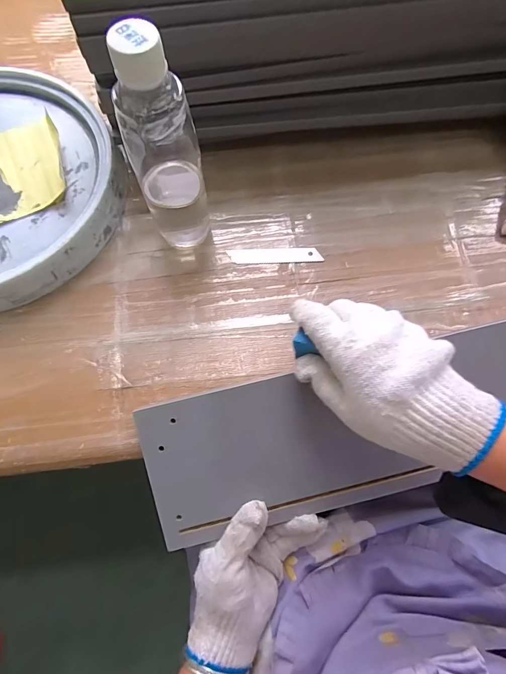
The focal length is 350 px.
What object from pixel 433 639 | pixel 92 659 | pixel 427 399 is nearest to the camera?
pixel 427 399

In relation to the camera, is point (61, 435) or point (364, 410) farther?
point (61, 435)

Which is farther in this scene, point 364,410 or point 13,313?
point 13,313

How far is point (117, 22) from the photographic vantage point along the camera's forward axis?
0.212m

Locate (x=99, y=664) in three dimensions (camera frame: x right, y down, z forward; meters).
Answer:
(-0.438, 0.935, 1.010)

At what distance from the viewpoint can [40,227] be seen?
0.364 metres

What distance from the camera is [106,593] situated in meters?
1.068

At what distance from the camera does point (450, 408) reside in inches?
8.27

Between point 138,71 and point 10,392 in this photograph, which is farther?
point 10,392

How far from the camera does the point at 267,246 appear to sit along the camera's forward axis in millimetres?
386

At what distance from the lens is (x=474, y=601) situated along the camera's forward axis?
0.319m

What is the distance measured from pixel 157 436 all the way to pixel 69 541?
993 millimetres

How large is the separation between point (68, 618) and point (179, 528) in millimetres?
1012

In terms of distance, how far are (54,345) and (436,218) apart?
436 millimetres

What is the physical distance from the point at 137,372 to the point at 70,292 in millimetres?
113

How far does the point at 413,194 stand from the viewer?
16.63 inches

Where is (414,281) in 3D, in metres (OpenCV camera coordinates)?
(0.174, -0.060, 0.382)

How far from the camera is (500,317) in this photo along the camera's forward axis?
366 millimetres

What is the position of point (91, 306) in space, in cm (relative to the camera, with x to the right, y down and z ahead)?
(-16.3, -3.1, 35.8)

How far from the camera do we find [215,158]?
1.331ft

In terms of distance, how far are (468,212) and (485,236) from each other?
0.039 meters

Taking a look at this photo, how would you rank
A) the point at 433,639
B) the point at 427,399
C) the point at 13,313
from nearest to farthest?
the point at 427,399 < the point at 433,639 < the point at 13,313

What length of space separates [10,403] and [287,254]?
30.6 cm
